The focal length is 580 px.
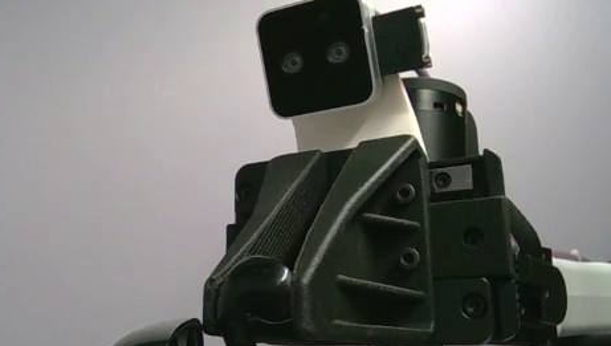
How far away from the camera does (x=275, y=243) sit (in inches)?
5.73

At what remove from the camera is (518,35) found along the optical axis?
2.361ft

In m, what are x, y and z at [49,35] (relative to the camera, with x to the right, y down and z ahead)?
(-0.349, -0.188, 0.767)

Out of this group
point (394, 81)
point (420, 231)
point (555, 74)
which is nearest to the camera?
point (420, 231)

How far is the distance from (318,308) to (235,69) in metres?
0.637

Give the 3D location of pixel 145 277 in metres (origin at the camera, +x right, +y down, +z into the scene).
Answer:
(-0.208, 0.135, 0.723)

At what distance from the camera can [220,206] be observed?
2.381 feet

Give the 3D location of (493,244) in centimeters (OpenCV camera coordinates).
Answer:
(6.3, 2.5, 20.1)

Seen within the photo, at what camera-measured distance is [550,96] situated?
27.91 inches

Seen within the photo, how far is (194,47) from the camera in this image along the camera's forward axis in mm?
750

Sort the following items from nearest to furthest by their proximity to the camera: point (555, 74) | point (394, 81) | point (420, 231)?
point (420, 231) → point (394, 81) → point (555, 74)

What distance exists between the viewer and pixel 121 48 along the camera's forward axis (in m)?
0.757

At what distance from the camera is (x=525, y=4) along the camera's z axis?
0.722 meters

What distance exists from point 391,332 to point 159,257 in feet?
1.984

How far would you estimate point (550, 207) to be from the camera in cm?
69.7

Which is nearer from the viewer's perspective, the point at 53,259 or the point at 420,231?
the point at 420,231

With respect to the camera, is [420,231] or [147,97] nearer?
[420,231]

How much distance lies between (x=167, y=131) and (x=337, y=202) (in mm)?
620

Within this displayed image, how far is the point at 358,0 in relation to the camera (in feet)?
0.706

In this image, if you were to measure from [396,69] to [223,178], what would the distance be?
1.747 ft

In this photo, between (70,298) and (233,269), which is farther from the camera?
(70,298)

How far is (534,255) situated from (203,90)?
1.741 ft

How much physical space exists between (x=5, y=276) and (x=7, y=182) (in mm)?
127
